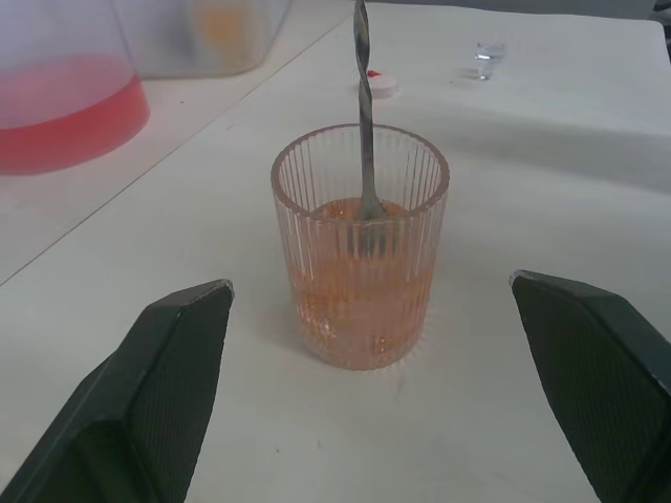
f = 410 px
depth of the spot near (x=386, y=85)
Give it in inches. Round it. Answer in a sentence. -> By my estimate, the spot near (x=386, y=85) is 16 inches from the camera.
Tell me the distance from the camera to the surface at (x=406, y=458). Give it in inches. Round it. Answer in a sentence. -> The distance between the lens and the surface at (x=406, y=458) is 7 inches.
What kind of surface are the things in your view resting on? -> They are resting on a white, flat surface like a tabletop.
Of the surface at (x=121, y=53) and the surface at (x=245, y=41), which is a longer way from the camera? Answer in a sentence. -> In terms of distance to the camera, between the surface at (x=121, y=53) and the surface at (x=245, y=41) the larger belongs to the surface at (x=245, y=41).
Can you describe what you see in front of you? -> A clear ribbed cup holding an orange-pink liquid stands between my two dark gripper fingers, with a twisted-handled metal utensil in it. Behind it are a small red and white object and a small clear object. At the upper left are a container with red liquid and a translucent bin.
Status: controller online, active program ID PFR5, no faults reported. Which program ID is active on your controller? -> The active program ID is PFR5.
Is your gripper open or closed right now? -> It's open.
